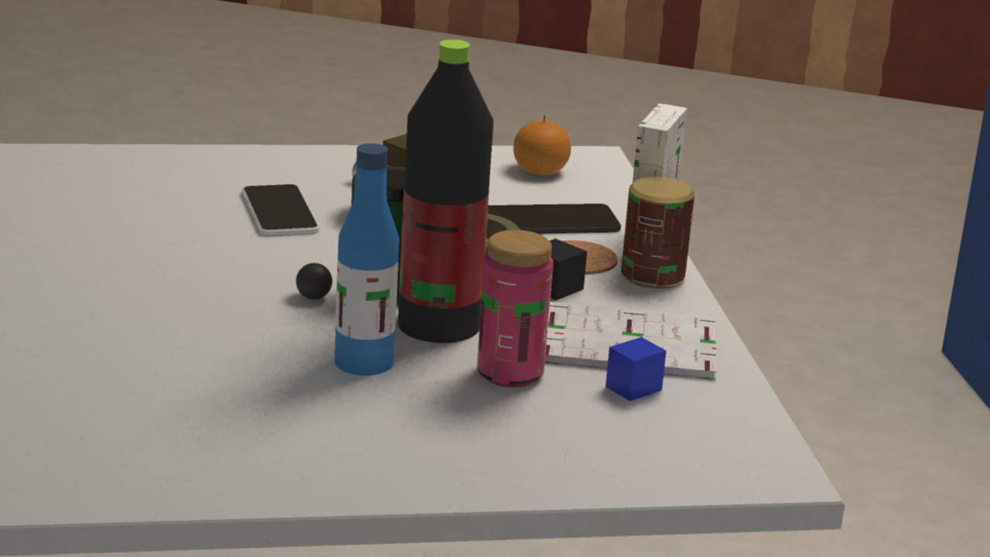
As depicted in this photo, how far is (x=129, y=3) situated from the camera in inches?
221.63

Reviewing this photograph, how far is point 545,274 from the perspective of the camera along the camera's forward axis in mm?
1845

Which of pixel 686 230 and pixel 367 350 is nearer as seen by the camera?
pixel 367 350

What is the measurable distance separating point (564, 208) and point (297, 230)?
338mm

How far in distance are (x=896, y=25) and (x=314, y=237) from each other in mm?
3309

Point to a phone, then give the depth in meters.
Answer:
(280, 210), 2.257 meters

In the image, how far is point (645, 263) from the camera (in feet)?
6.958

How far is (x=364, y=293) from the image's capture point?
73.03 inches

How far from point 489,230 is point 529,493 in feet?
1.942

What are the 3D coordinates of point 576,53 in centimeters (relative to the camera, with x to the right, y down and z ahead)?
(23.6, -64.9, 544.9)

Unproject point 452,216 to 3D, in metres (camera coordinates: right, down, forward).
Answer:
(-0.043, -0.062, 1.914)

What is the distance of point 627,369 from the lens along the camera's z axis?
186.9 centimetres

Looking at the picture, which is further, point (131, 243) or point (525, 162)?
point (525, 162)

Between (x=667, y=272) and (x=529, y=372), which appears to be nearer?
(x=529, y=372)

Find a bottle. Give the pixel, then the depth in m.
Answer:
(445, 203), 1.907 m

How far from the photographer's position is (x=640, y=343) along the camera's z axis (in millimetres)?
1897

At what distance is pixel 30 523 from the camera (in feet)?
5.253

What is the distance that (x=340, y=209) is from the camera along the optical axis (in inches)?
90.27

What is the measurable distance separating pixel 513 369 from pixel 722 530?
0.284 meters
